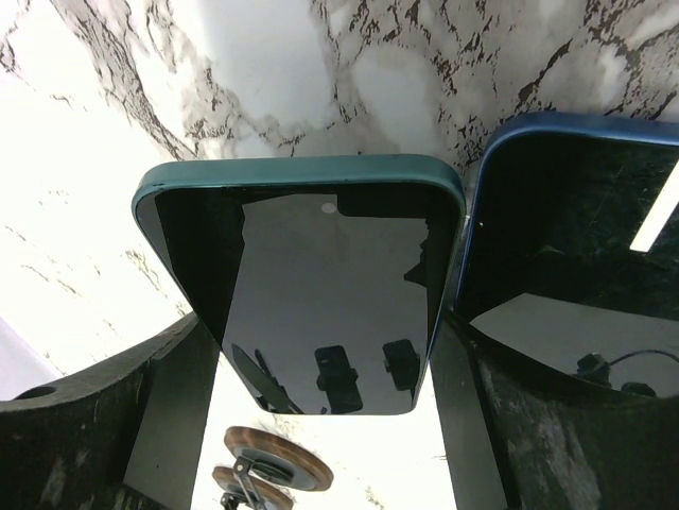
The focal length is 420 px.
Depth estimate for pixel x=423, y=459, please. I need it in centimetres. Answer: 24.6
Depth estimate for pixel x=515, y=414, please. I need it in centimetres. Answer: 7.0
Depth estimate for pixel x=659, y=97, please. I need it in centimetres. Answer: 8.3
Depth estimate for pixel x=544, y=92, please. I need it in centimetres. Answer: 8.9
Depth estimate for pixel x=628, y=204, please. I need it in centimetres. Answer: 9.0
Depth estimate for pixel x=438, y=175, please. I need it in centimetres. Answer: 8.1
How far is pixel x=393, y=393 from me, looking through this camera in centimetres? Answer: 16.7
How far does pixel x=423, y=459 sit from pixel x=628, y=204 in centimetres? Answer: 20.4
